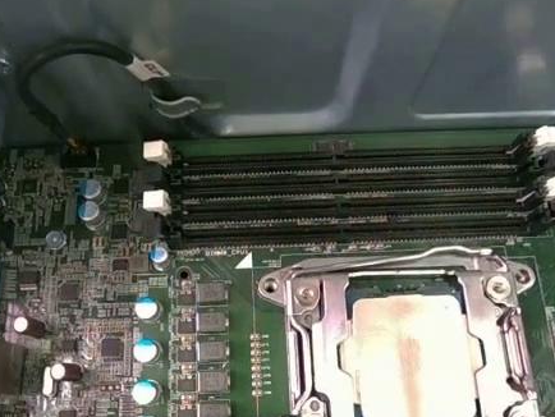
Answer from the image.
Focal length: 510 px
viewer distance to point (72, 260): 187 mm.
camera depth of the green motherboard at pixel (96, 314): 180 mm.
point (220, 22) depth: 155 mm.
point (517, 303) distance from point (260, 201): 101 mm.
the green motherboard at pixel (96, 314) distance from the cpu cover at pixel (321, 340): 82 mm.
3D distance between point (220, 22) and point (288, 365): 114 mm.
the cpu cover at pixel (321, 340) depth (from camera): 175 mm.
